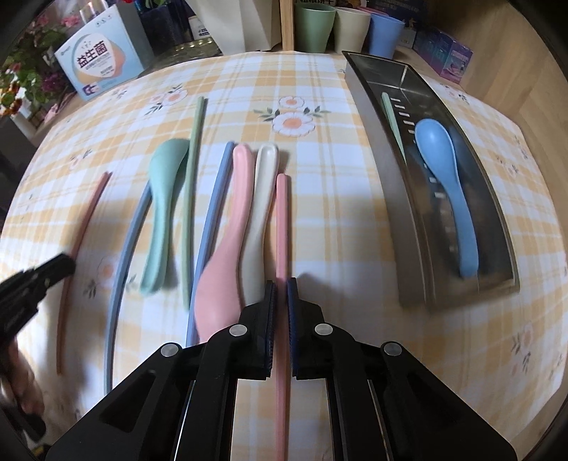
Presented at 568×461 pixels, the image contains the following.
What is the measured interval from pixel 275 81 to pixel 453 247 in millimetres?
257

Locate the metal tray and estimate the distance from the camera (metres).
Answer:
(387, 199), 0.144 metres

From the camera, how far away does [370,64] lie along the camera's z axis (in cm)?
19.5

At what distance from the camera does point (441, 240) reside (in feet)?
0.441

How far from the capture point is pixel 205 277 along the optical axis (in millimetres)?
119

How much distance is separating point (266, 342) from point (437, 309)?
0.405 feet

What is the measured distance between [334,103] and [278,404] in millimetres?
266

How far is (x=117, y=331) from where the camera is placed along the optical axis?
0.119 metres

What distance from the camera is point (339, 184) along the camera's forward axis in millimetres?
156

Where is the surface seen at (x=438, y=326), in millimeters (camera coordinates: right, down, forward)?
(109, 62, 112)

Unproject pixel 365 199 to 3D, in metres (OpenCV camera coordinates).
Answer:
(0.062, -0.027, 0.151)

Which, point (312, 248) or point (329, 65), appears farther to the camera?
point (329, 65)

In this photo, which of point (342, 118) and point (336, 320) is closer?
point (336, 320)

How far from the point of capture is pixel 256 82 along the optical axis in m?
0.220

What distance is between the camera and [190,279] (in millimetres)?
134

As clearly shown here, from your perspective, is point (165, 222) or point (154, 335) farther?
point (165, 222)

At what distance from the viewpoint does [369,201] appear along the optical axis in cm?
15.0

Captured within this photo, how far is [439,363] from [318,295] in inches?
4.10
